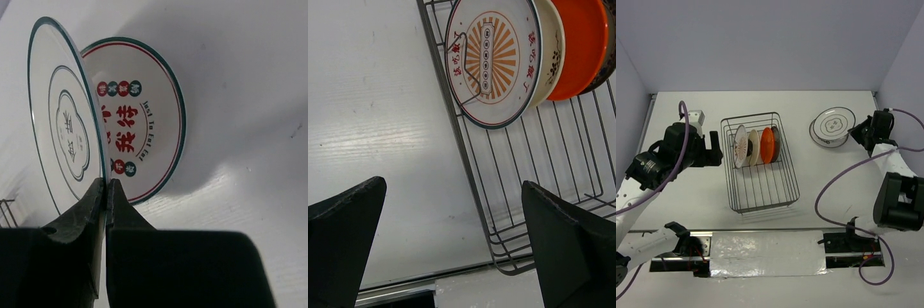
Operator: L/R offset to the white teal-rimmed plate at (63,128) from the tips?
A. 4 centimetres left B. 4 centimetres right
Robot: A
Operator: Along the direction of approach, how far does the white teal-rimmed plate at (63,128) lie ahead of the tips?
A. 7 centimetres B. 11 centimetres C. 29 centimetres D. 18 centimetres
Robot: A
